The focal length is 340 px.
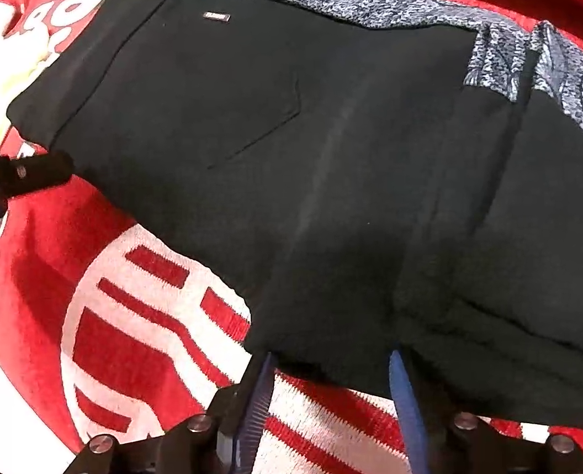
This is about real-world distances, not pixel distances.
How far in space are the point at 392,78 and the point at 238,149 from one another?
0.085 meters

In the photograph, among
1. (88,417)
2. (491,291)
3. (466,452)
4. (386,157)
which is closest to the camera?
(466,452)

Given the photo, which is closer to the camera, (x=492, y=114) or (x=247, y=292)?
(x=492, y=114)

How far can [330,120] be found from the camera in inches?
6.40

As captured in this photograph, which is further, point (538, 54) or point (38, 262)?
point (38, 262)

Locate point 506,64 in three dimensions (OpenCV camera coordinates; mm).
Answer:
(95, -84, 120)

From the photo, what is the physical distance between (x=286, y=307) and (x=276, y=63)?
13.8 cm

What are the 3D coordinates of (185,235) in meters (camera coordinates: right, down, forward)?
(-0.054, -0.002, 0.168)

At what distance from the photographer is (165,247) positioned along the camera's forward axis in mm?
193

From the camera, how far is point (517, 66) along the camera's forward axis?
0.385 feet

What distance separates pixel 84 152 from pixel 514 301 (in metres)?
0.245

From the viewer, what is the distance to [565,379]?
0.307ft

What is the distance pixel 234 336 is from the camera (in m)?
0.167

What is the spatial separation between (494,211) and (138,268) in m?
0.190

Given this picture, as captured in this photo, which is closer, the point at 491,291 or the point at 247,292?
the point at 491,291

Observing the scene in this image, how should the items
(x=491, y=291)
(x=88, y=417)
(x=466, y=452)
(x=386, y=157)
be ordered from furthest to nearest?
(x=88, y=417) > (x=386, y=157) > (x=491, y=291) > (x=466, y=452)

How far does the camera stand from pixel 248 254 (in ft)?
0.517

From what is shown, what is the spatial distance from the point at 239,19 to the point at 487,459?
0.817ft

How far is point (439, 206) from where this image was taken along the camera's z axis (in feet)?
0.397

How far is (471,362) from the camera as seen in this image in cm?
11.0

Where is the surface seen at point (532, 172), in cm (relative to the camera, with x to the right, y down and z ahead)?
(9.2, -2.8, 10.7)

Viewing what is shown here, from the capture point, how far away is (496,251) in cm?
10.7

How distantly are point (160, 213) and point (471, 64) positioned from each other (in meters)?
0.174
